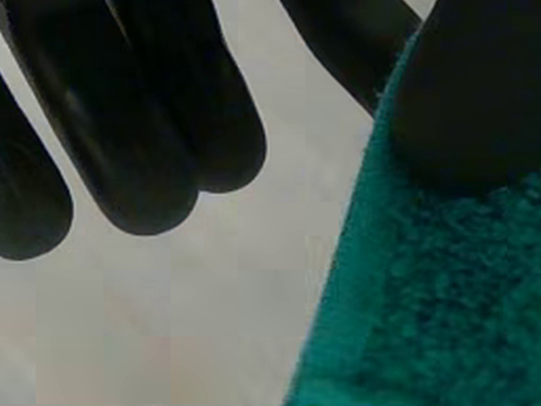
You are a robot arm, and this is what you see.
I want to know how far the surface at 118,303 is from the camera.
It's about 0.521 metres away.

How much distance separates the camera from the surface at 289,234?
It's roughly 0.531 metres from the lens.

Straight-line distance, the surface at 203,293 to the surface at 289,234?
Straight line: 0.067 metres.

